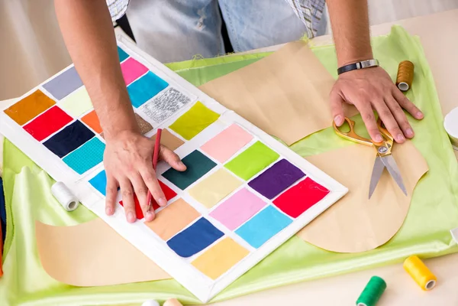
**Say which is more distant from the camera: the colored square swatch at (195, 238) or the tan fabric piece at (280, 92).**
Farther: the tan fabric piece

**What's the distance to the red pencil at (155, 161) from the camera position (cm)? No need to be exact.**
160 centimetres.

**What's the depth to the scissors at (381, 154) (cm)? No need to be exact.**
About 157 centimetres.

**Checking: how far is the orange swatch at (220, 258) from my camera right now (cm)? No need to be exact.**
It's 146 centimetres away.

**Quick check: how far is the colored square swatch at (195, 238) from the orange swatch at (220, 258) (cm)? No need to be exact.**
6 centimetres

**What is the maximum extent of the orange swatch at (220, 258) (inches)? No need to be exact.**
It comes to about 3 inches.

